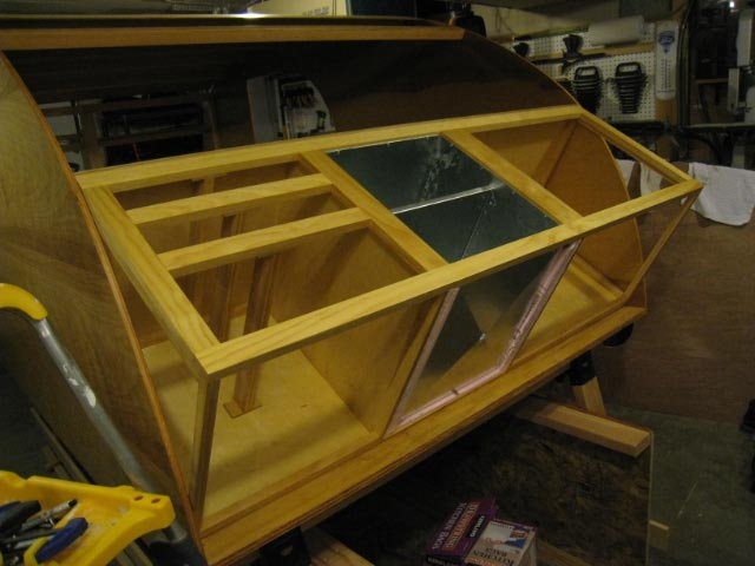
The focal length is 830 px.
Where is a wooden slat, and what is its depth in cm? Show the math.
Position in the image: (303, 144)
Endpoints: (80, 183), (579, 109)
Size in the image = sqrt((579 - 80)**2 + (183 - 109)**2) = 504 px
Physical size ~ 114.8 cm
Depth = focal length * physical size / size in the image = 830 * 114.8 / 504 = 189.1 cm
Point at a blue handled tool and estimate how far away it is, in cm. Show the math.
Position in the image: (61, 539)
Endpoints: (37, 560), (85, 519)
Size in the image = sqrt((85 - 37)**2 + (560 - 519)**2) = 63 px
Physical size ~ 10.3 cm
Depth = focal length * physical size / size in the image = 830 * 10.3 / 63 = 135.7 cm
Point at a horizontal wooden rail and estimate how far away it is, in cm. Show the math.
Position in the image: (417, 287)
Endpoints: (204, 368), (696, 184)
Size in the image = sqrt((696 - 204)**2 + (368 - 184)**2) = 525 px
Physical size ~ 100.2 cm
Depth = focal length * physical size / size in the image = 830 * 100.2 / 525 = 158.4 cm
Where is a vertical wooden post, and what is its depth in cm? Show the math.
Position in the image: (250, 326)
Endpoints: (240, 414), (268, 256)
Size in the image = sqrt((268 - 240)**2 + (414 - 256)**2) = 160 px
Physical size ~ 40.1 cm
Depth = focal length * physical size / size in the image = 830 * 40.1 / 160 = 208.0 cm
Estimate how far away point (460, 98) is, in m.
2.869
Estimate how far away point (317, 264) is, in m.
2.133
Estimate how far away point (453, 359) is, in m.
2.131
